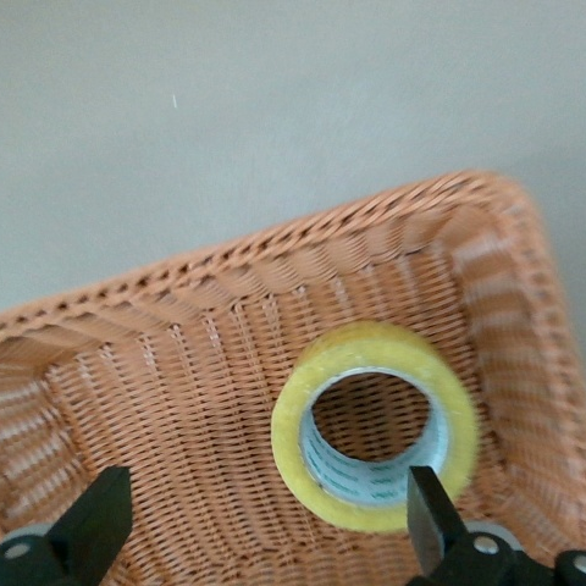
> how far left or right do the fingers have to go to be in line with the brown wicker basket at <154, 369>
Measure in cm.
8.7 cm to the left
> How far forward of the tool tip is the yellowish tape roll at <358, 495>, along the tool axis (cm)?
10.2 cm
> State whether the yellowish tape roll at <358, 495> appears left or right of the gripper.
right
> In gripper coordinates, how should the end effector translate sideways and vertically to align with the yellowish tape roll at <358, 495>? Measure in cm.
4.3 cm to the right and 6.0 cm down
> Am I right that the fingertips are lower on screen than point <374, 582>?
no
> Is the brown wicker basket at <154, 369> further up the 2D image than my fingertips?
yes
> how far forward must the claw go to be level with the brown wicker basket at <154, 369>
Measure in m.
0.149 m
